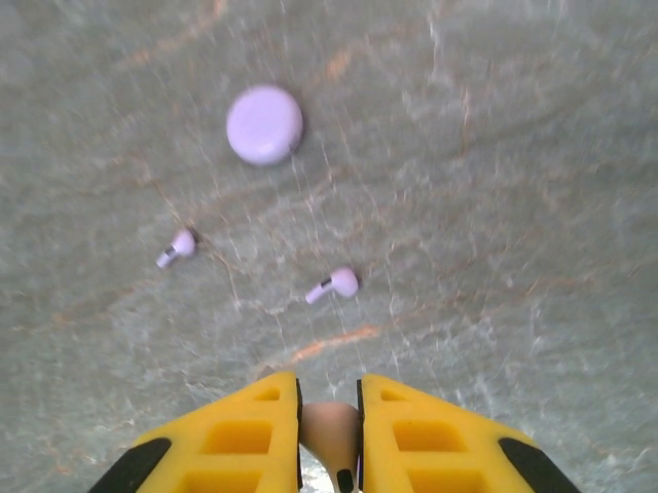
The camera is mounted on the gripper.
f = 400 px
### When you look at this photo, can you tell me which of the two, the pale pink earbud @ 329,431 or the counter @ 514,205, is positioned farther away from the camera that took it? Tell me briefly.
The counter is further.

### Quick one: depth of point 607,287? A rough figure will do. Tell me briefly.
8 inches from the camera.

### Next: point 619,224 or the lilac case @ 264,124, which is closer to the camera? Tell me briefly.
Should be point 619,224.

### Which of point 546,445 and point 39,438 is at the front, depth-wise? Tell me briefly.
Point 546,445, it seems.

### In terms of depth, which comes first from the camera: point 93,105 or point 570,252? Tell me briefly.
That's point 570,252.

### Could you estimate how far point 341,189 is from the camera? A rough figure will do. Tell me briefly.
Looks like 10 inches.

